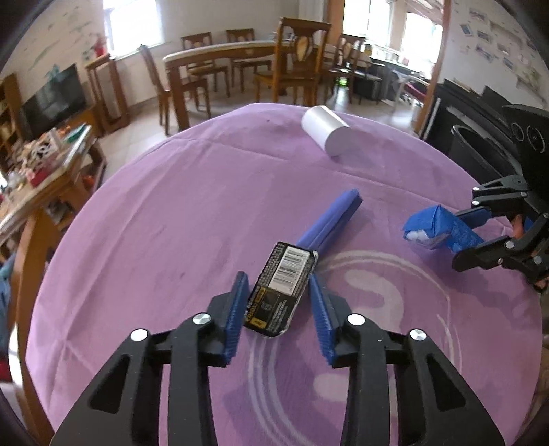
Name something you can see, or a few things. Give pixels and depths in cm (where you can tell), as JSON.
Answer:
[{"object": "black bin", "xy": [480, 151]}, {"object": "white cylinder", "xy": [326, 135], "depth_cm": 20.9}, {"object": "barcode", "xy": [289, 269], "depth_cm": 12.7}, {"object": "blue flat stick-like wrapper", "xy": [331, 221], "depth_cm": 15.6}]

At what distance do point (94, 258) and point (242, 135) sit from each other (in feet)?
0.737

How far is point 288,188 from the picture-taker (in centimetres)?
19.4

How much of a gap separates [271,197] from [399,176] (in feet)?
0.504

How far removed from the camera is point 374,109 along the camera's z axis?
7.235 feet

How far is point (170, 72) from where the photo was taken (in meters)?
1.154

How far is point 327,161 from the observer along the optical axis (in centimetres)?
22.1

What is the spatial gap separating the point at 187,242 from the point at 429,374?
16.9cm

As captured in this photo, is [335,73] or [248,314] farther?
[335,73]

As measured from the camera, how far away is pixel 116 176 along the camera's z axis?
211 millimetres

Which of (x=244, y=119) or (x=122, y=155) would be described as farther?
(x=122, y=155)

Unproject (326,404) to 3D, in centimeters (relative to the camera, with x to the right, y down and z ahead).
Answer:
(3.0, 10.3, 9.1)

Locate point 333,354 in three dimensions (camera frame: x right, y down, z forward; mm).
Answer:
(21, 46, 66)

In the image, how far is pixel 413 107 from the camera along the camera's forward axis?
8.340 ft

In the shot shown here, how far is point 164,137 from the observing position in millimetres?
1665

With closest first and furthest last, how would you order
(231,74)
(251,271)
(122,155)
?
(251,271) < (122,155) < (231,74)

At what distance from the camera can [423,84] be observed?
1671mm

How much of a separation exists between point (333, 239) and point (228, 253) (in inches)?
3.09
